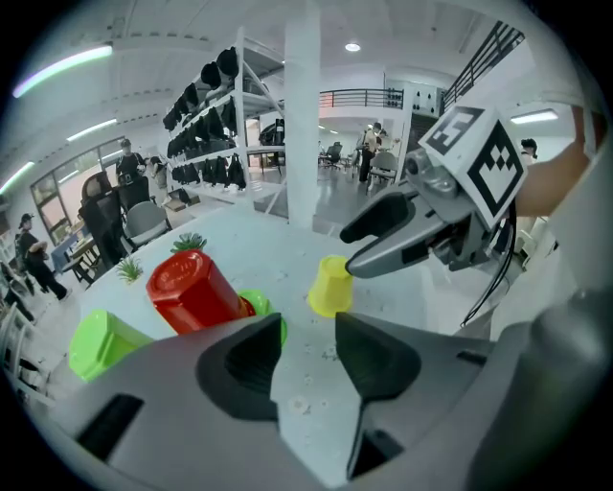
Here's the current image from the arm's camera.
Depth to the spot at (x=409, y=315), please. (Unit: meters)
Approx. 0.199 m
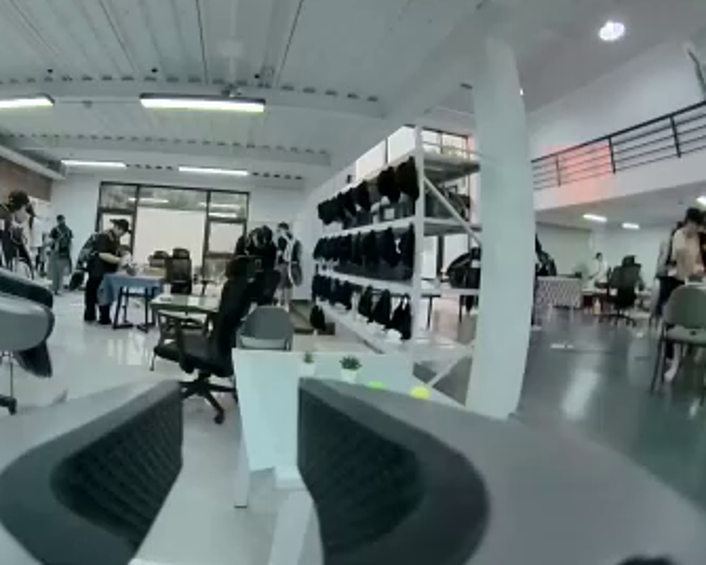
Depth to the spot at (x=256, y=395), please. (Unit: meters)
Approx. 0.894 m
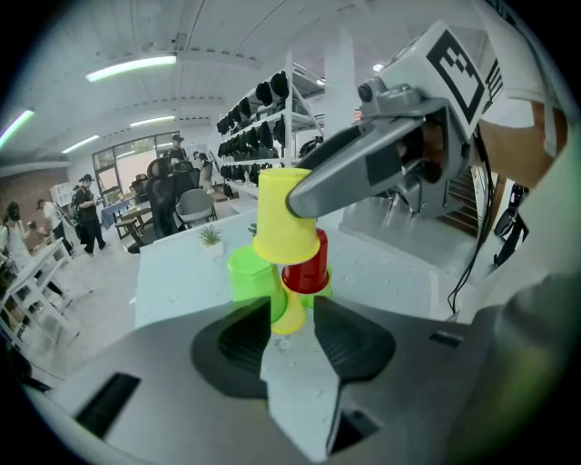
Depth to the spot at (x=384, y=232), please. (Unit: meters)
Approx. 1.710 m
